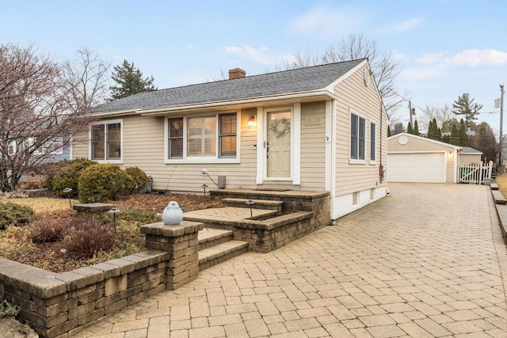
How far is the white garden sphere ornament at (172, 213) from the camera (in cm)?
368.6
